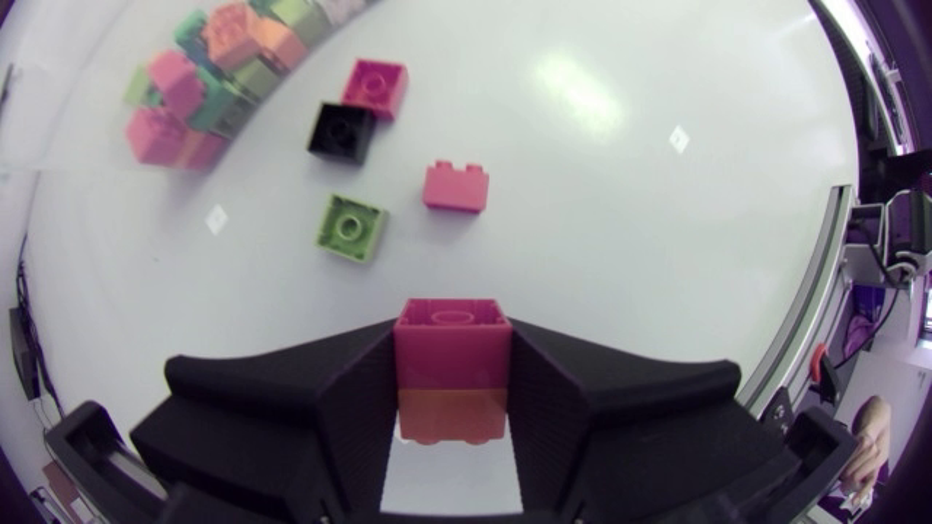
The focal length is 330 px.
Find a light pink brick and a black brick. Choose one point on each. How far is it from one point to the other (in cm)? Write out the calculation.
Light pink brick: at (455, 185), depth ≈ 16.3 cm
Black brick: at (340, 131), depth ≈ 18.0 cm
Offset across the image ≈ 7.7 cm
Depth offset = 18.0 - 16.3 = 1.7 cm
Distance = √(offset across the image² + depth offset²) = √(7.7² + 1.7²) = 7.9 cm
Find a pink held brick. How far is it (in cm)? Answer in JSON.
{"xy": [453, 338], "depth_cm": 8.9}
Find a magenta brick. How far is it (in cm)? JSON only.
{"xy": [376, 85], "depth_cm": 18.0}
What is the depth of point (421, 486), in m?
0.193
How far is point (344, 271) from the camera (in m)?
0.194
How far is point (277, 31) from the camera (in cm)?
15.0
